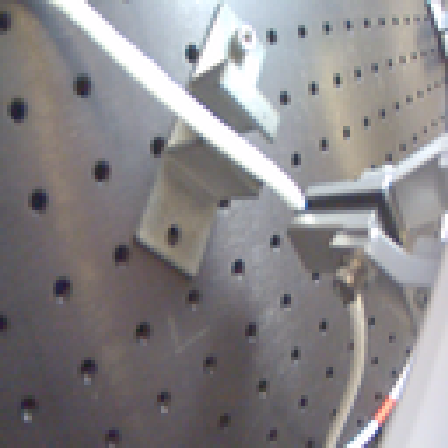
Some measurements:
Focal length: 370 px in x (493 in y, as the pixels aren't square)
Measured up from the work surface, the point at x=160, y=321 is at 0 mm.
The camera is 128 mm above the work surface.
